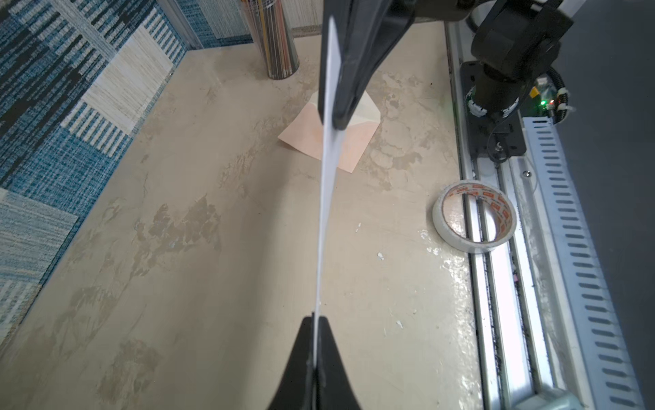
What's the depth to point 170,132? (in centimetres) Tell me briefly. The depth of point 170,132 is 54.1 cm.
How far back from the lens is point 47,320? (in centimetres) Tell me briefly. The picture puts point 47,320 at a depth of 39.1 cm.
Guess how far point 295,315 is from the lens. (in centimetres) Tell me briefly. The camera sees point 295,315 at a depth of 31.0 cm.
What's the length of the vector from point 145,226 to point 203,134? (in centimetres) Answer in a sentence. Taking depth into account, point 145,226 and point 203,134 are 21.2 cm apart.
